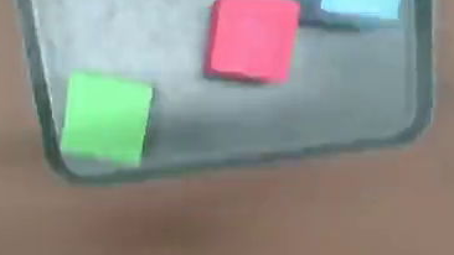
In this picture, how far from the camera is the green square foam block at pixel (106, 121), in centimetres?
35.7
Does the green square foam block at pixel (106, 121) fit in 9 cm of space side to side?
yes
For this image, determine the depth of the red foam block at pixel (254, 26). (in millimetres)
354
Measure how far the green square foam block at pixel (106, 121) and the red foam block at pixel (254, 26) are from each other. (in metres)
0.131
